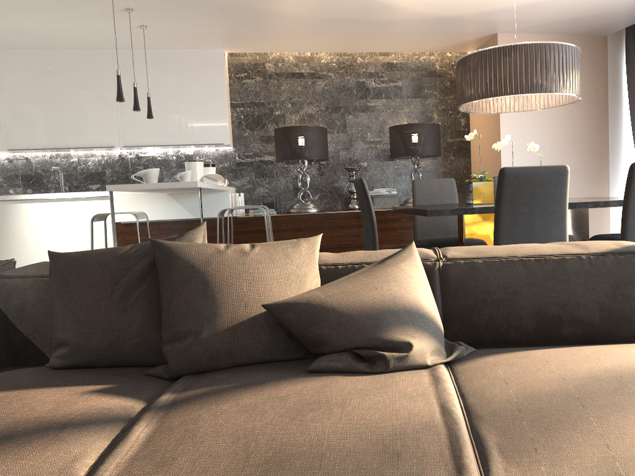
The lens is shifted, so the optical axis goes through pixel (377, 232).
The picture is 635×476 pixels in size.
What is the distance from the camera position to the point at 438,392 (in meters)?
1.16

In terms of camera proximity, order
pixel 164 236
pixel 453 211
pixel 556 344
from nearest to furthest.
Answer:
pixel 556 344
pixel 453 211
pixel 164 236

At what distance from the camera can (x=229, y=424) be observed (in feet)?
3.44

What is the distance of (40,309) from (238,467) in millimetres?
1068

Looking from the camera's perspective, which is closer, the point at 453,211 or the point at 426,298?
the point at 426,298

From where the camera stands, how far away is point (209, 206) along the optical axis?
5.66 metres

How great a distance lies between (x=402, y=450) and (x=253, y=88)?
5941 mm

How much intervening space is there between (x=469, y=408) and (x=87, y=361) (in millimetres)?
1011

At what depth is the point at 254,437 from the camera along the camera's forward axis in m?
1.01

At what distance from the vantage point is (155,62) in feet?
19.1

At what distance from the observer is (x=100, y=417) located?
3.69ft

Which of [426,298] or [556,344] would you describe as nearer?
[426,298]

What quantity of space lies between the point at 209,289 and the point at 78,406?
398 millimetres

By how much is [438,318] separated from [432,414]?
429 millimetres

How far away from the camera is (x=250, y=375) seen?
128 centimetres

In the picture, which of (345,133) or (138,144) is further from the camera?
(345,133)

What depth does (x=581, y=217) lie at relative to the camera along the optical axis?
3702mm

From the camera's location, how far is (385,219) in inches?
235

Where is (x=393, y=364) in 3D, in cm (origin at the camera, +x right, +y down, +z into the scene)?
(4, 31, 126)

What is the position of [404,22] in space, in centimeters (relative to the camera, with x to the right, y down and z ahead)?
(26, -203, 527)

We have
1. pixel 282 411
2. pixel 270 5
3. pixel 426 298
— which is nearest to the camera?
pixel 282 411

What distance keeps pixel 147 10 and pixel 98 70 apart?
1.47 metres

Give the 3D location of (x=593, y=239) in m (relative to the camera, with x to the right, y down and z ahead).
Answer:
(1.56, 0.05, 3.94)
